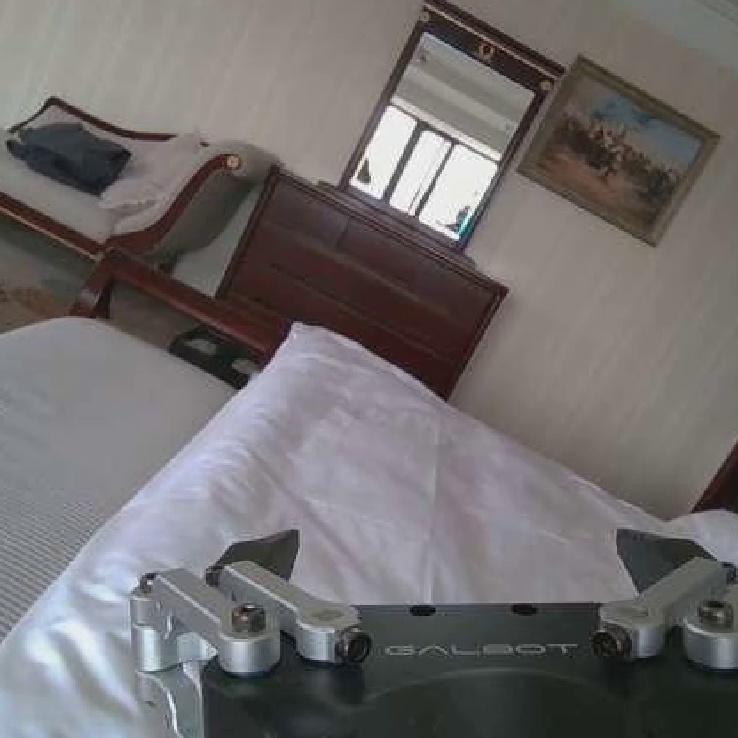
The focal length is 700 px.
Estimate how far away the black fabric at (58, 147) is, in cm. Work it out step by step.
Actual size ≈ 42.2 cm
Endpoints: (21, 129), (116, 177)
Size in the image = √((116 - 21)² + (177 - 129)²) = 106 px
Distance = focal length · actual size / size in the image = 700 · 42.2 / 106 = 278.7 cm
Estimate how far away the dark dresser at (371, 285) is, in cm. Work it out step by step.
Actual size ≈ 113.3 cm
Endpoints: (247, 229), (481, 335)
Size in the image = √((481 - 247)² + (335 - 229)²) = 257 px
Distance = focal length · actual size / size in the image = 700 · 113.3 / 257 = 308.6 cm
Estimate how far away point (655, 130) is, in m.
3.39
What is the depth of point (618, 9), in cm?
327.8
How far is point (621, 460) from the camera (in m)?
3.79
